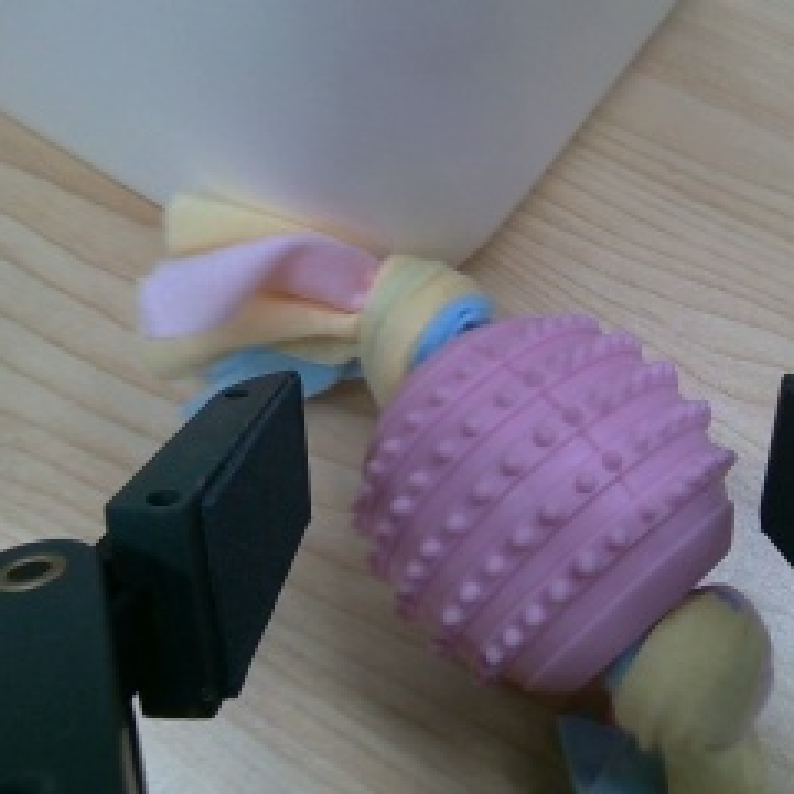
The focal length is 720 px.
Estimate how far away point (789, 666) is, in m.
0.13
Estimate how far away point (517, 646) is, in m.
0.09
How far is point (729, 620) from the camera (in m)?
0.09
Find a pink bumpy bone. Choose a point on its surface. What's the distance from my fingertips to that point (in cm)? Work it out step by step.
Where the fingertips would meet: at (535, 438), depth ≈ 11.2 cm
Pink bumpy bone: at (544, 511), depth ≈ 9.1 cm
Forward = object depth - fingertip depth = 9.1 - 11.2 = -2.1 cm
Right of the fingertips ≈ -0.1 cm
Down from the fingertips ≈ 0.8 cm
Straight-line distance = √(forward² + right² + down²) = √((-2.1)² + (-0.1)² + 0.8²) = 2.2 cm
